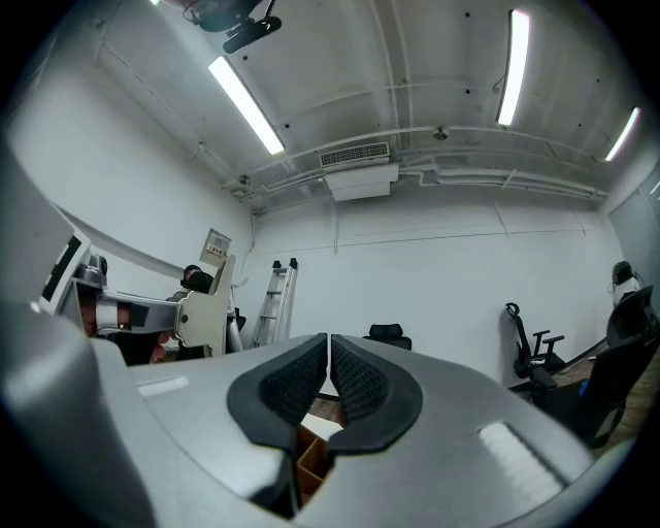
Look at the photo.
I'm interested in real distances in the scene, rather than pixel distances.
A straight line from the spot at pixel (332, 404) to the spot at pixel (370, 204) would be 1000.8 cm long.
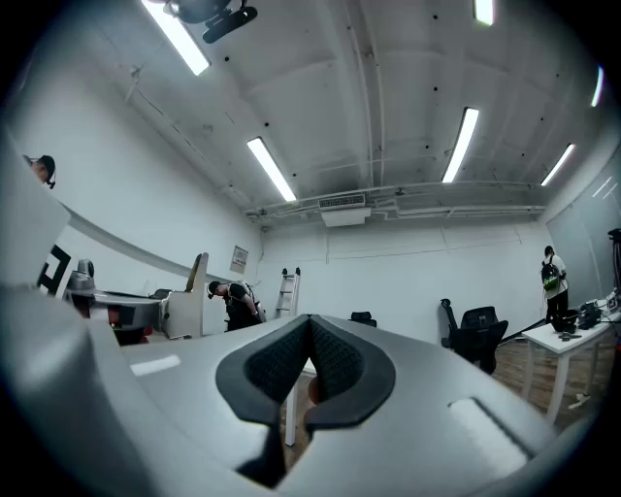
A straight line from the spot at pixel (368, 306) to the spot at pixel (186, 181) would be 1381.1 cm long.
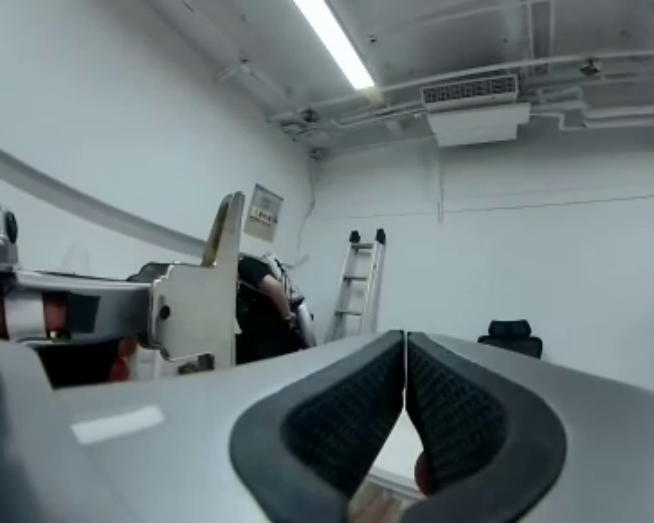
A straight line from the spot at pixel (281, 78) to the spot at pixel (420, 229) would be 776.2 cm long.
